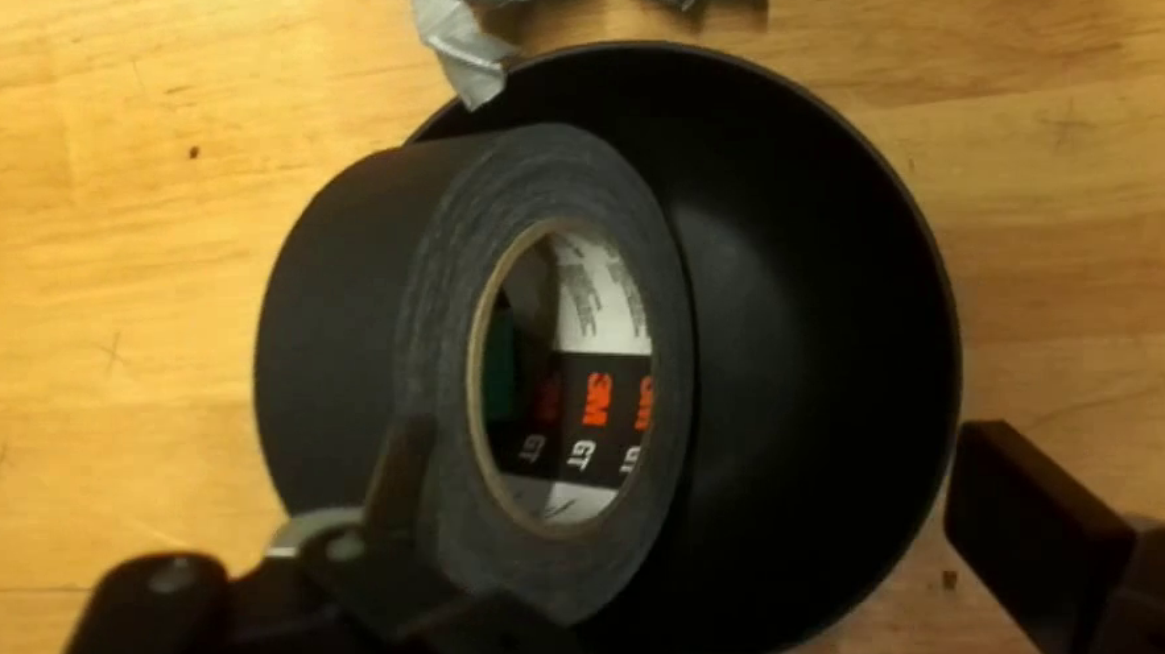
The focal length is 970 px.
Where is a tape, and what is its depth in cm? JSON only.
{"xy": [475, 234], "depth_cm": 21.6}
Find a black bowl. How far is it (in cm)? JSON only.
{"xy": [826, 322], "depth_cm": 30.2}
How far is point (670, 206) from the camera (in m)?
0.314
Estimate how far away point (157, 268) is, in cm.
36.5
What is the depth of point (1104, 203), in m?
0.291
